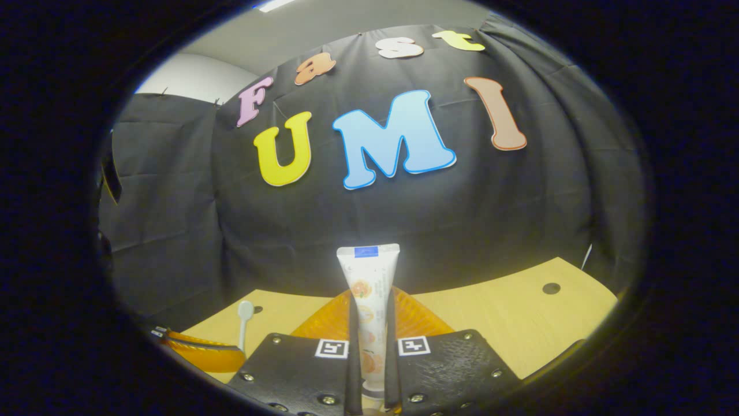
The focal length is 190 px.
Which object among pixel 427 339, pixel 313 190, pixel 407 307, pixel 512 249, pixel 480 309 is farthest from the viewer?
pixel 313 190

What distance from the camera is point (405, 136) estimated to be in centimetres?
49.7

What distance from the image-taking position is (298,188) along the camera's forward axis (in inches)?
25.11

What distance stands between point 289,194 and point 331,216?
0.20 m

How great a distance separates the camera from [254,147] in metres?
0.69

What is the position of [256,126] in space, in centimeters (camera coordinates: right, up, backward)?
(-57.7, 49.8, -69.8)

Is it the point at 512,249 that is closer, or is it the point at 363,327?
the point at 363,327

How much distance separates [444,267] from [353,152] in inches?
19.24

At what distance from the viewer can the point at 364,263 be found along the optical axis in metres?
0.13

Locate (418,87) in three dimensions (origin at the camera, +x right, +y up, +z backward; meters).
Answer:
(0.158, 0.469, -0.458)

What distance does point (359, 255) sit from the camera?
0.13 meters

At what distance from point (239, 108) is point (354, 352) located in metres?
1.26

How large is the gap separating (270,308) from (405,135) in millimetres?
710

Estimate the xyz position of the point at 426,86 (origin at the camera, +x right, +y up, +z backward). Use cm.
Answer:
(18.4, 47.2, -44.7)

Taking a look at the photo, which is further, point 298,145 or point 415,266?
point 298,145

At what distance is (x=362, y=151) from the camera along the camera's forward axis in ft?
1.82

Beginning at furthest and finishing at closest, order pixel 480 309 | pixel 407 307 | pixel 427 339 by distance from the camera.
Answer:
pixel 480 309 → pixel 407 307 → pixel 427 339

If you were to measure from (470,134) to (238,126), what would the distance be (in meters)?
1.09

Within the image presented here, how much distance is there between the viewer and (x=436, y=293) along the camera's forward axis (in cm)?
41.6

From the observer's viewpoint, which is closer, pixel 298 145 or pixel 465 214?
pixel 465 214

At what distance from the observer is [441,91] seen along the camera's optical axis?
0.43 metres

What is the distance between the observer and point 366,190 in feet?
1.83

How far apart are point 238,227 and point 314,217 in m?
0.47
